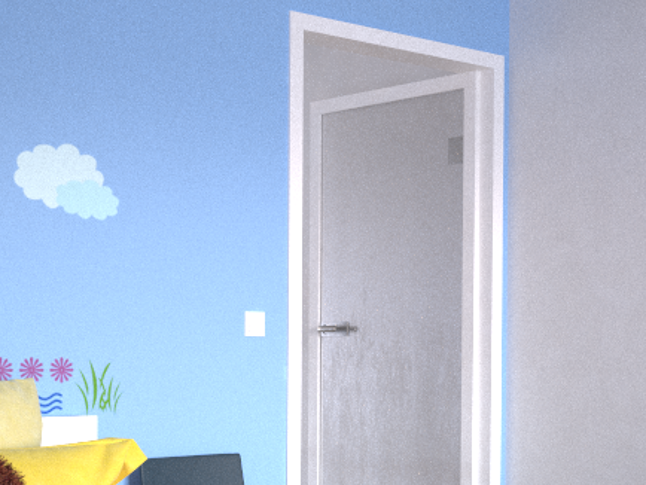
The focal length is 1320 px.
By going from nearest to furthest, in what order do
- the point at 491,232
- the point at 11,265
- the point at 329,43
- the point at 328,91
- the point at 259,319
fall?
the point at 11,265 → the point at 259,319 → the point at 329,43 → the point at 491,232 → the point at 328,91

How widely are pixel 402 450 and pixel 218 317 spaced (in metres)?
1.38

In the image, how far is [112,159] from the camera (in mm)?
4002

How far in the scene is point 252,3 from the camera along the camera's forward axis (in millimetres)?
4372

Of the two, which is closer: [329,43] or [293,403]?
[293,403]

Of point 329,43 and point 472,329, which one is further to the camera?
point 472,329

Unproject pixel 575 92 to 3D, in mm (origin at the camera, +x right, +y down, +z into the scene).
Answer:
(919, -540, 4881)

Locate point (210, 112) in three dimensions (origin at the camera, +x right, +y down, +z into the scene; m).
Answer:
(-0.36, -0.41, 4.24)

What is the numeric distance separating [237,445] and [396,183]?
158cm

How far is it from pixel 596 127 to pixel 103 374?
79.4 inches

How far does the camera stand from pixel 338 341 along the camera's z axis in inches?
220

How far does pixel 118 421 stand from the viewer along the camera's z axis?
3954mm

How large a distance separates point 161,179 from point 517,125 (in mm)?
1600

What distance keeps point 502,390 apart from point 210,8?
1.84 meters

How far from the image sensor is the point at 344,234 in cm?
560

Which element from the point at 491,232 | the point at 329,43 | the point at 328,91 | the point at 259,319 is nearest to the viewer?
the point at 259,319

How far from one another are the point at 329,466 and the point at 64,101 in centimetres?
229

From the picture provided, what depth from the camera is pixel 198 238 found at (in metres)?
4.18

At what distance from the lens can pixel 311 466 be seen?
18.5 feet

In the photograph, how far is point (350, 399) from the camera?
5.51m

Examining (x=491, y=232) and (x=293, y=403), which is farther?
(x=491, y=232)

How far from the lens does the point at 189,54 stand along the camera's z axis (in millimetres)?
4205

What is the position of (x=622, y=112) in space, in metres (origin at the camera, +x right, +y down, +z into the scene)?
(1.05, -0.45, 4.71)
